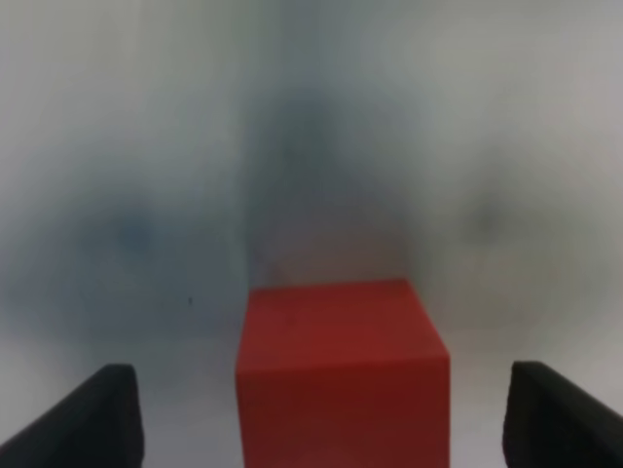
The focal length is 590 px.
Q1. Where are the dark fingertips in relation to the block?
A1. One is on the left of the block and the other is on its right.

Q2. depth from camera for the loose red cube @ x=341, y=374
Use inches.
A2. 4.7

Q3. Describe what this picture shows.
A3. A red block sits on a shiny, greyish surface between two dark gripper fingertips at the lower edges of the view.

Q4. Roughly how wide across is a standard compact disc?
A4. About 12 centimetres

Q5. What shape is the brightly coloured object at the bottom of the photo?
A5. It is shaped like a cube or a block.

